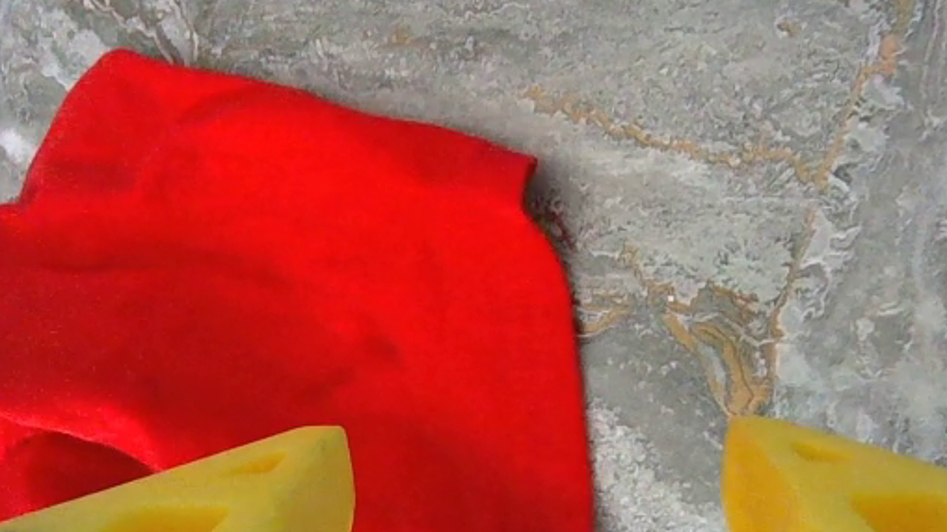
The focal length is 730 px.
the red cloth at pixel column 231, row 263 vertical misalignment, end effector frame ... Down 0.039 m
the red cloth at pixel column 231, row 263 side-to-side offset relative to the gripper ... Left 0.087 m
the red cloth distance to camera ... 0.210 m
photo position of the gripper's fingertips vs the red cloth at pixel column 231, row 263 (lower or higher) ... Lower
